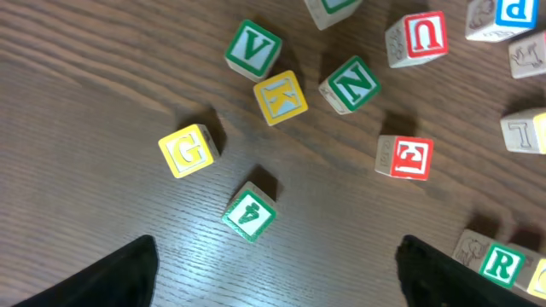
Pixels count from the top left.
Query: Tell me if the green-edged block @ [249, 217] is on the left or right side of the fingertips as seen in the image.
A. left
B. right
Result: A
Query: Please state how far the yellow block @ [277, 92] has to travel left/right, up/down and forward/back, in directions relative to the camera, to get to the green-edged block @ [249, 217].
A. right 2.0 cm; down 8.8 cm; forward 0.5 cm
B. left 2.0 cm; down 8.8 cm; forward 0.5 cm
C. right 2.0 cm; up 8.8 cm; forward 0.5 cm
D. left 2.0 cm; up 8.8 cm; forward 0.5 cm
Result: B
